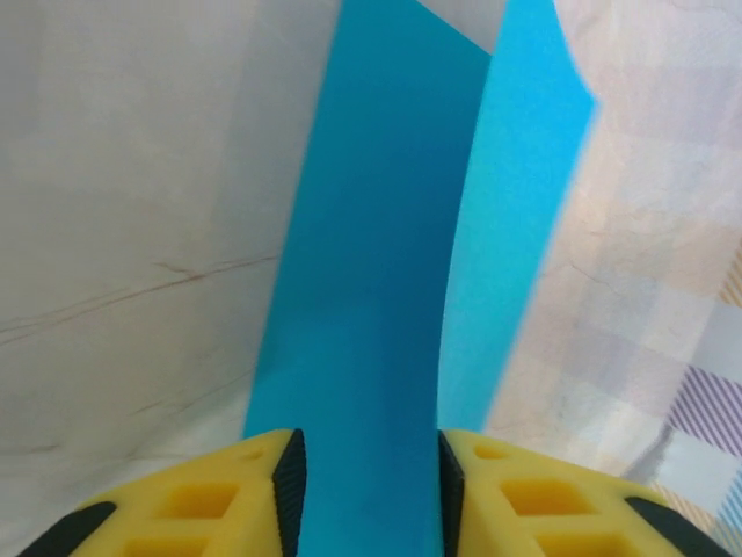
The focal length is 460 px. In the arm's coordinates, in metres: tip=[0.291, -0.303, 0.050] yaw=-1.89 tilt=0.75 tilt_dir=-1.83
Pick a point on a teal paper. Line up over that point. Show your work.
Teal paper: pixel (349, 356)
Where the gripper would land: (283, 386)
Offset right in the picture ≈ 0.021 m
Offset up in the picture ≈ 0.001 m
Picture right, in the arm's axes = (cos(yaw), sin(yaw)) = (cos(-1.89), sin(-1.89)) = (-0.314, -0.949)
Picture up, in the arm's axes = (-sin(yaw), cos(yaw)) = (0.949, -0.314)
Move = offset right × picture right + offset up × picture up = 0.021 × (-0.314, -0.949) + 0.001 × (0.949, -0.314) = (-0.006, -0.020) m
Target = tip + move = (0.291, -0.303) + (-0.006, -0.020) = (0.285, -0.323) m
Length of the move = √((-0.006)² + (-0.020)²) = 0.021 m
Lined up already (within 0.02 m)? 0.021 ≥ 0.02, so no
